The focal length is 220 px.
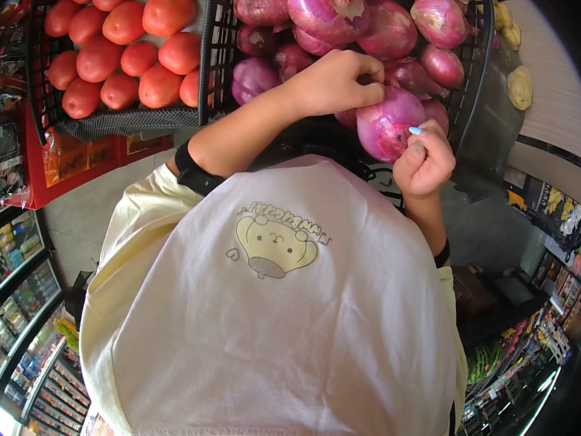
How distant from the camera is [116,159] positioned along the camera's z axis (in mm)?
616

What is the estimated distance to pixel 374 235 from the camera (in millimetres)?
190

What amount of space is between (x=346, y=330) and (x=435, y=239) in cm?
19.2

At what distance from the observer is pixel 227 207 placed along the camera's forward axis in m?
0.169

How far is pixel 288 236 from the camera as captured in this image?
165 millimetres

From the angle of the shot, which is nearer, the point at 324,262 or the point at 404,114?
the point at 324,262

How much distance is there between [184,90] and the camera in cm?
26.8

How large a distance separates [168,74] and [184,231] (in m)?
0.269

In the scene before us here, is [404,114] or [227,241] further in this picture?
[404,114]

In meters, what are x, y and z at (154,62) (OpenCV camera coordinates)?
(-0.206, -0.246, 0.237)

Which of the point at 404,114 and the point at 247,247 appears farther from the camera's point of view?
the point at 404,114

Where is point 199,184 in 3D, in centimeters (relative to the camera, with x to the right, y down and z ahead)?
(-9.4, -3.5, 21.8)

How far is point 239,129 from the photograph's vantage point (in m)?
0.196

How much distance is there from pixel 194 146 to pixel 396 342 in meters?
0.259

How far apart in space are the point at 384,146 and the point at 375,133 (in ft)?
0.056

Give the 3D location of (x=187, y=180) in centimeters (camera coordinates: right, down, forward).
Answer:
(-10.6, -3.9, 21.1)

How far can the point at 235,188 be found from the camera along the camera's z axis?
0.182 metres

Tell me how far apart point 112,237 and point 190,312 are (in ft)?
0.520

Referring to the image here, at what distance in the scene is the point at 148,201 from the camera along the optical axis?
0.669 feet

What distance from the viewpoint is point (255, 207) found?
0.556ft

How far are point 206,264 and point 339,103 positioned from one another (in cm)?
17.5
